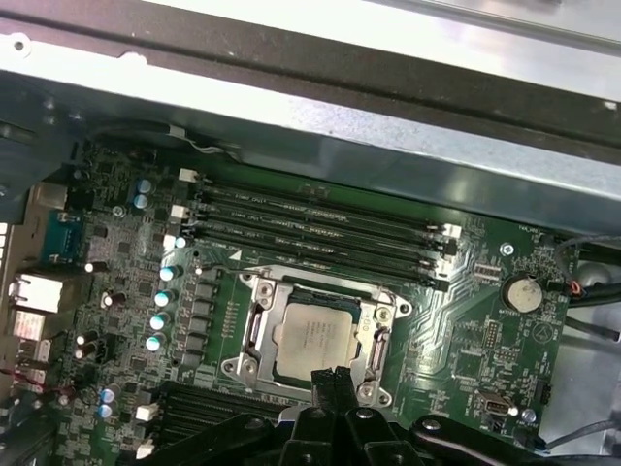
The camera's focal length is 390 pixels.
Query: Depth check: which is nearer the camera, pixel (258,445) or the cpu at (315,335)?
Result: pixel (258,445)
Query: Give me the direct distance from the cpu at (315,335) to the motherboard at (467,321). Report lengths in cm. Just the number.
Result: 9.0
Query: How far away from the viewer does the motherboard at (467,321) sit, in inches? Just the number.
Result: 8.9
